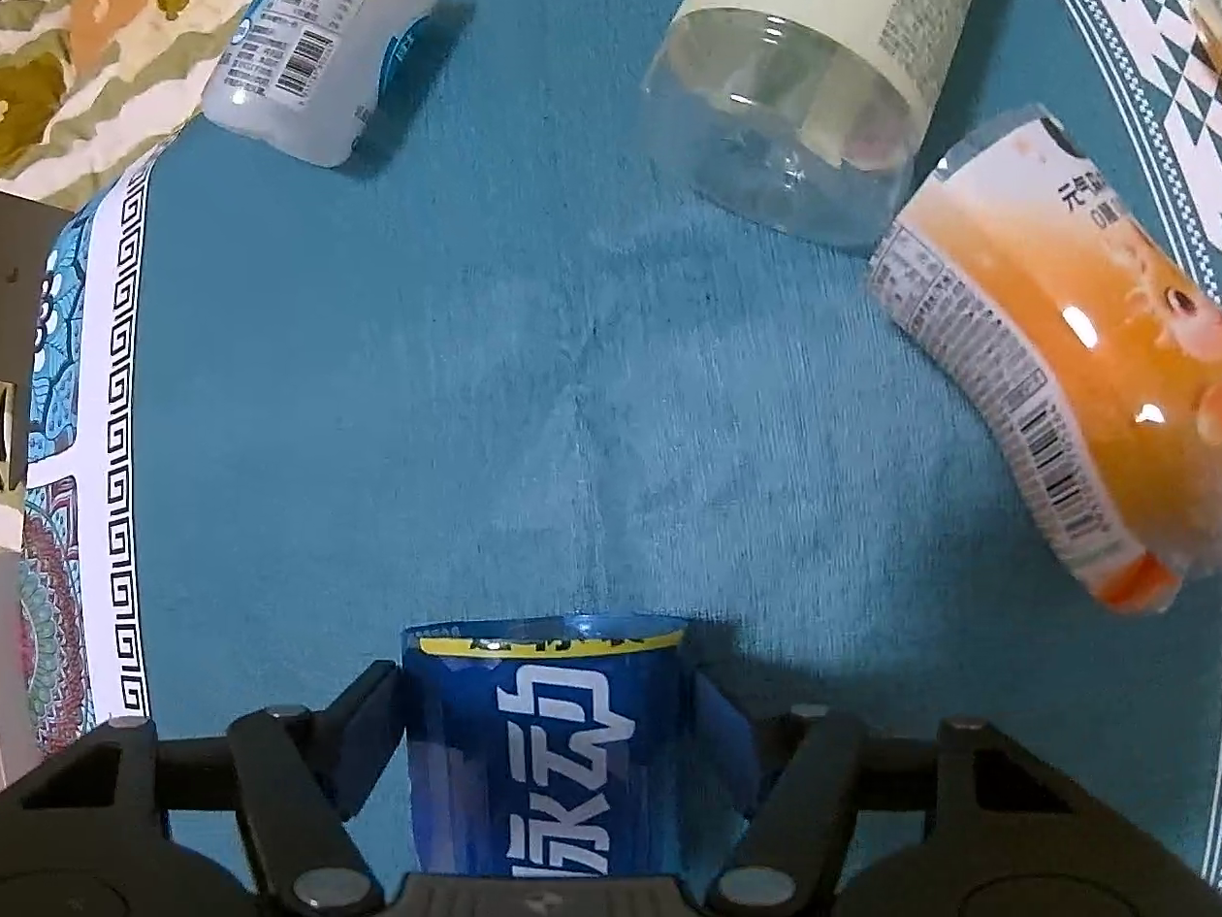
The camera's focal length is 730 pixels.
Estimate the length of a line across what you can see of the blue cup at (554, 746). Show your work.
Real span ≈ 5.0 cm
Opposite edges: (408, 746), (679, 746)
Span in the image = 679 - 408 = 271 px
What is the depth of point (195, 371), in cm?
27.6
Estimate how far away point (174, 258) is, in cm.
29.1
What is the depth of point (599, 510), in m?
0.190
